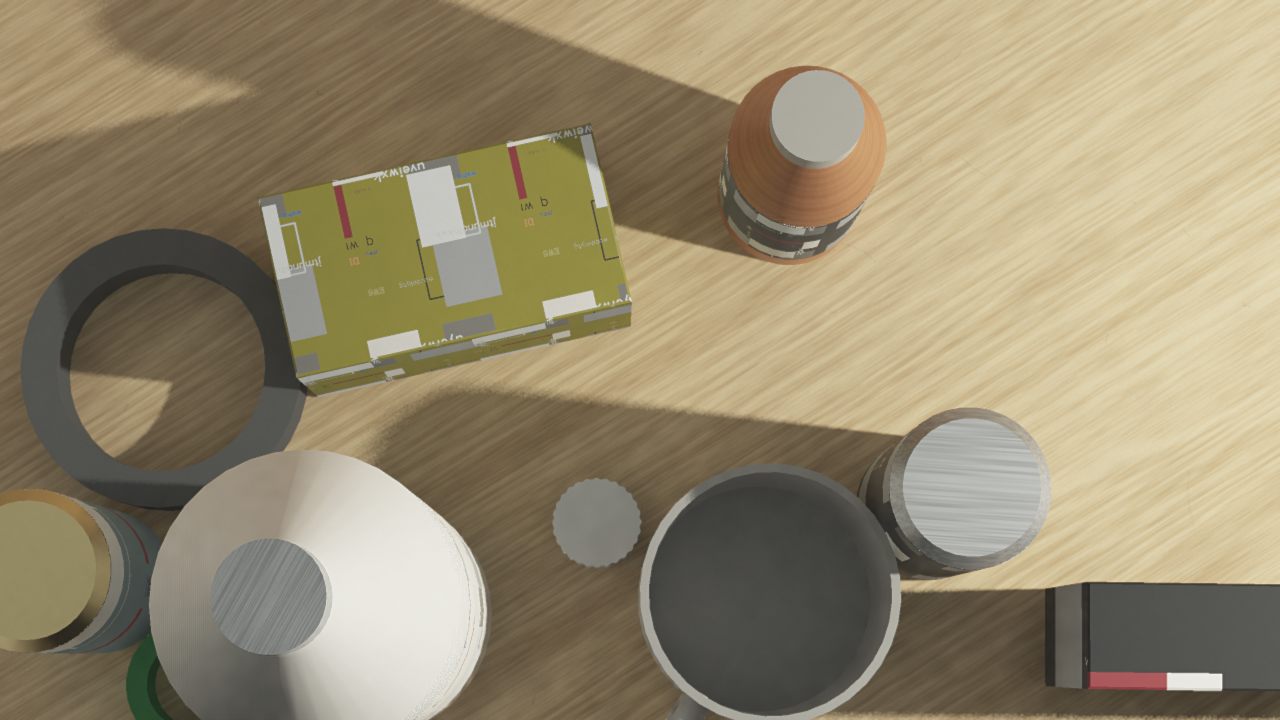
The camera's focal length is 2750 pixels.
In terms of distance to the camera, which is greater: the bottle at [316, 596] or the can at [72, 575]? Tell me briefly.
I'd go with the can.
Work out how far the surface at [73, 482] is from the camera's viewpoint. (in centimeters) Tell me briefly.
About 102.4 cm.
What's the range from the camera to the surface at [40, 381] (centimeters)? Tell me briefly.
The surface at [40, 381] sits about 100.4 cm away.
